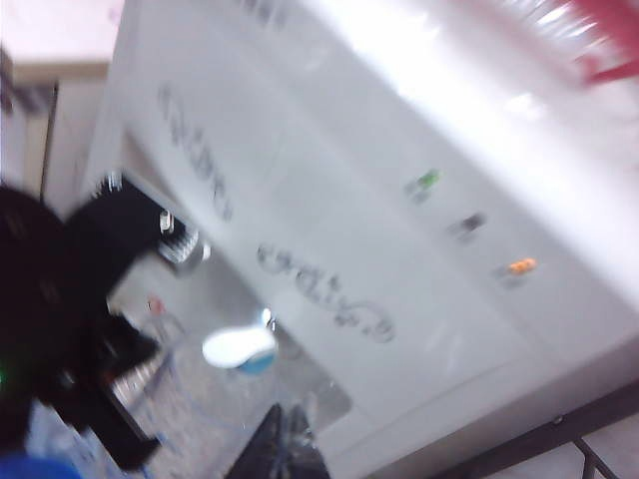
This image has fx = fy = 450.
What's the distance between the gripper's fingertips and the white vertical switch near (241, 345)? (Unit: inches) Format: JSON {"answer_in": 6.4}
